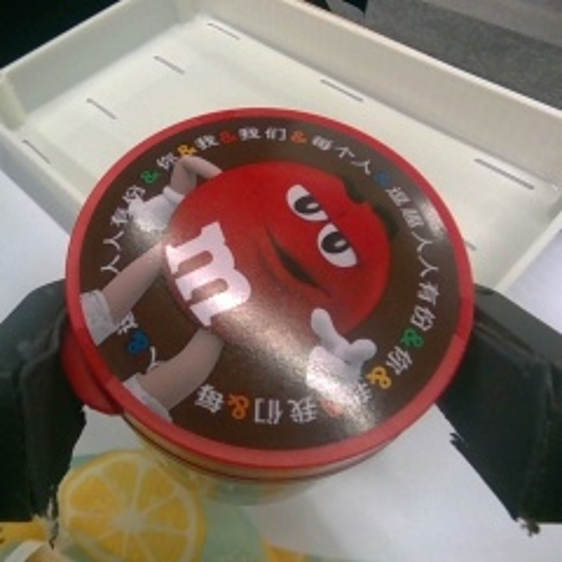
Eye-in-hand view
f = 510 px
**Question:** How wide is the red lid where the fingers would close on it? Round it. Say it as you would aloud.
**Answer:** Six centimetres

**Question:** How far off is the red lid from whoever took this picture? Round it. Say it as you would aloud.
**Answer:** Eight centimetres

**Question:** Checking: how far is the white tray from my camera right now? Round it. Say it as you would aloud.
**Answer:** Thirty-eight centimetres

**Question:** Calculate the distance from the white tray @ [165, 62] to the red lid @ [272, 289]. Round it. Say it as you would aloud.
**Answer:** Thirty-four centimetres

